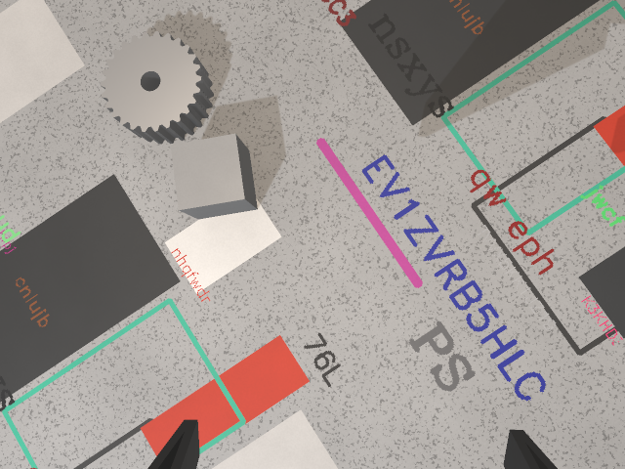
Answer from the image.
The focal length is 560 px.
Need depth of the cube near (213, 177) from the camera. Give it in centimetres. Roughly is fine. I'd say 24 cm.
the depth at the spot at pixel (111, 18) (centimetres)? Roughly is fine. Around 29 cm.
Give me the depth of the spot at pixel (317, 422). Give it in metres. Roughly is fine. That's 0.26 m.
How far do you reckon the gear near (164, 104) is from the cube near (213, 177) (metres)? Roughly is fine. Estimated: 0.05 m.
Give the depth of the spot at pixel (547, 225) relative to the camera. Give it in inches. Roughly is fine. It's roughly 10 in from the lens.
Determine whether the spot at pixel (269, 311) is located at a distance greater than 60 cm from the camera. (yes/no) No.
